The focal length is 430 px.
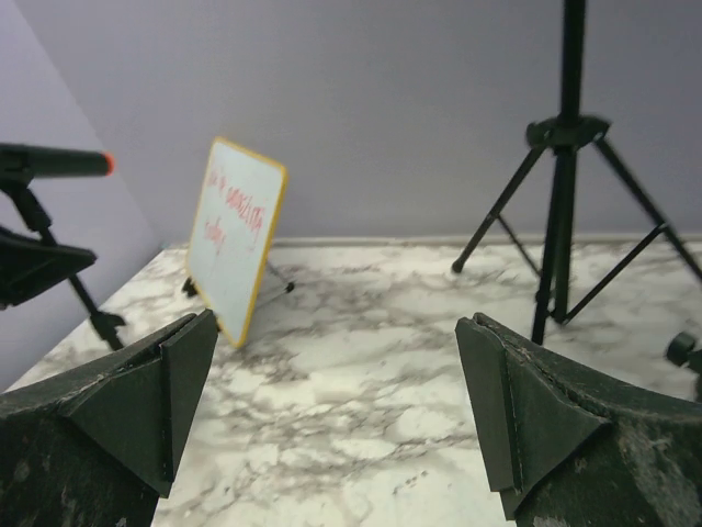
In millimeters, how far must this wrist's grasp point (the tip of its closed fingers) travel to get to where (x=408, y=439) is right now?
386

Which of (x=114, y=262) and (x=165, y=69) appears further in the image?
(x=114, y=262)

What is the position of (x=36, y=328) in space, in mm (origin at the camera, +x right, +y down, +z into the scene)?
(-616, 120, 823)

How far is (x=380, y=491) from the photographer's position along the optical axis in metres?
0.444

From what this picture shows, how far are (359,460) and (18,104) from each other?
87.6cm

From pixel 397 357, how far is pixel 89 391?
532 mm

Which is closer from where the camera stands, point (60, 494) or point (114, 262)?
point (60, 494)

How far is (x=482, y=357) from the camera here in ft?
0.416

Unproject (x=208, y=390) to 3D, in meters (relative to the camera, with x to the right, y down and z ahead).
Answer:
(-0.211, 0.179, 0.620)

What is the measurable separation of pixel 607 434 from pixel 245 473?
20.12 inches

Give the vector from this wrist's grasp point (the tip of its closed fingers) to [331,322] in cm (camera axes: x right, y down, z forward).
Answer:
(-3.0, 6.8, 53.3)

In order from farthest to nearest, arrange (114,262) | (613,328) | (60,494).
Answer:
(114,262)
(613,328)
(60,494)

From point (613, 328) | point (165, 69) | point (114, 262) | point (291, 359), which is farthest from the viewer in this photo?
point (114, 262)

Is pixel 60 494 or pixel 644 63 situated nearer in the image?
pixel 60 494

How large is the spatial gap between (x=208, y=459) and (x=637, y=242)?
700 mm

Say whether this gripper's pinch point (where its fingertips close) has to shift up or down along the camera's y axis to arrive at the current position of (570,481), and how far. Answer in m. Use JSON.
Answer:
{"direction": "down", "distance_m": 0.018}

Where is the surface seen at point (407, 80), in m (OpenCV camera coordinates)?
(0.082, -0.286, 0.659)

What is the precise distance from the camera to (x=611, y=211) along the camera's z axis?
2.273 feet

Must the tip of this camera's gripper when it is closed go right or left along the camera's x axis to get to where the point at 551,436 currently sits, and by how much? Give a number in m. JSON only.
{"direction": "right", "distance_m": 0.044}

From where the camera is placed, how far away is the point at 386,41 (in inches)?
24.89

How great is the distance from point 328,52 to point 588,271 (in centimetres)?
52.3

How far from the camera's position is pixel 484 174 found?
0.718 m

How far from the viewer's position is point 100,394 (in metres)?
0.083

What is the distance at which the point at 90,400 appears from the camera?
3.15 inches

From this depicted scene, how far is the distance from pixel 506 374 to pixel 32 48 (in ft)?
3.484

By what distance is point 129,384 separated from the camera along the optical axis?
9.4 cm

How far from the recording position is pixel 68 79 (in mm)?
864
